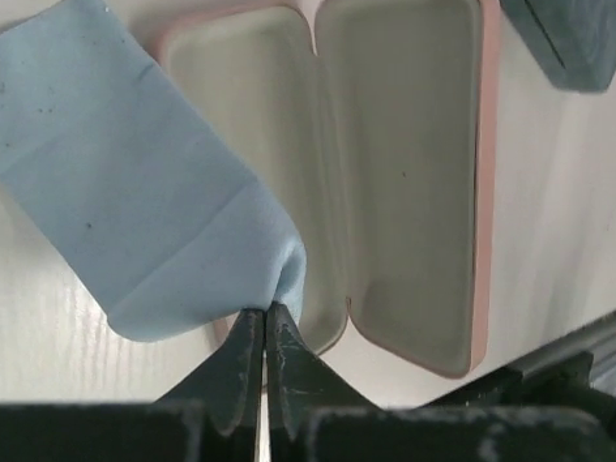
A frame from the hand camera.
measured depth of point (483, 255):
20.1 cm.
point (443, 158) z distance from camera:
19.7 cm.
point (31, 140) or point (488, 60) in front:
Point (31, 140).
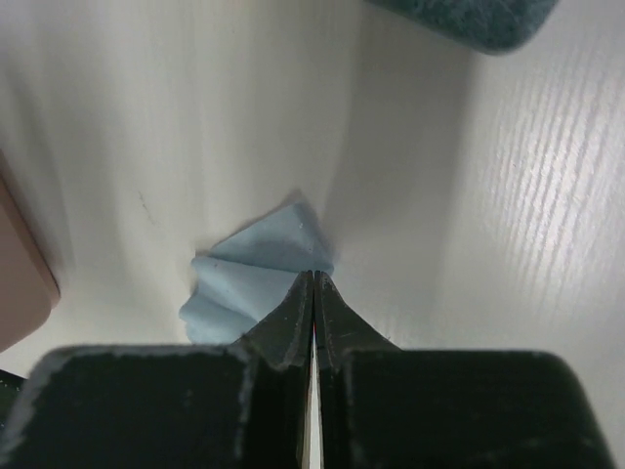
measured depth of point (434, 288):
14.9 cm.
point (538, 269) z distance from camera:
13.3 cm.
point (158, 106) or point (37, 420) in front:
Point (37, 420).
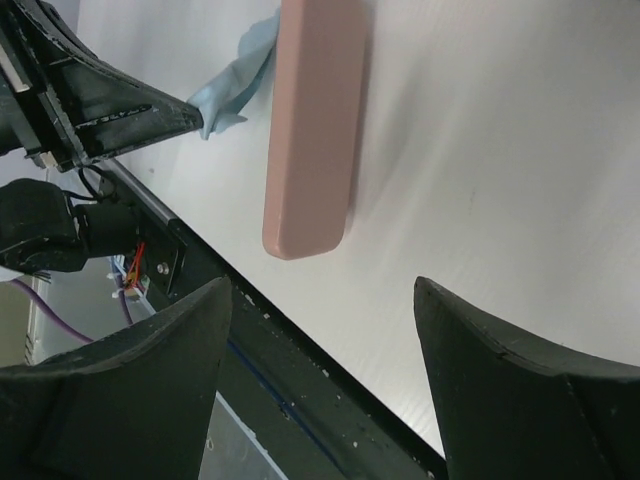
measured depth of point (303, 246):
24.3 cm.
point (224, 391) z distance from camera:
40.4 cm.
point (224, 15) or point (189, 420) in front:
Point (189, 420).
